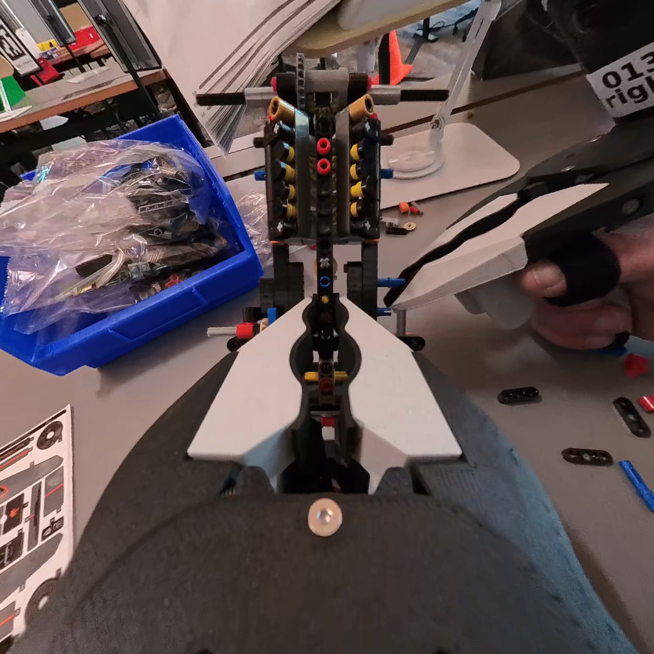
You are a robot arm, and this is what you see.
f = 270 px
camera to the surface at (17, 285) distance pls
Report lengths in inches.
9.1 inches
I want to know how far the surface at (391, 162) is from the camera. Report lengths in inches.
14.8 inches
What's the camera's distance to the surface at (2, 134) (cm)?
141.7 centimeters
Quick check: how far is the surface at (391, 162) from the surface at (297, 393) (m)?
0.397 meters
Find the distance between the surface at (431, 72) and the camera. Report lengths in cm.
264.0 centimeters
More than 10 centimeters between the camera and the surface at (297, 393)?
No
